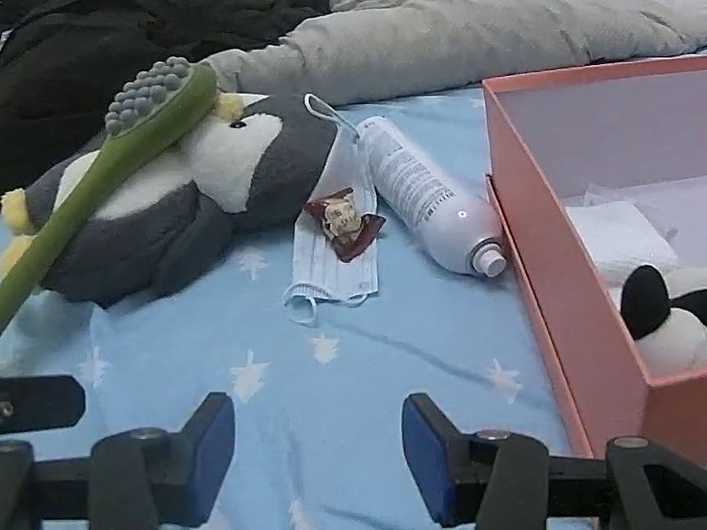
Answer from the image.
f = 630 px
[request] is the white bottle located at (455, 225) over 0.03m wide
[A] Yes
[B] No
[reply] [A]
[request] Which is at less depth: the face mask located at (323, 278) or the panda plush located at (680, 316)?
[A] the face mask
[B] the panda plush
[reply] [B]
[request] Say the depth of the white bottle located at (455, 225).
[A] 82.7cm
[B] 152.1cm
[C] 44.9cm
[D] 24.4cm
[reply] [C]
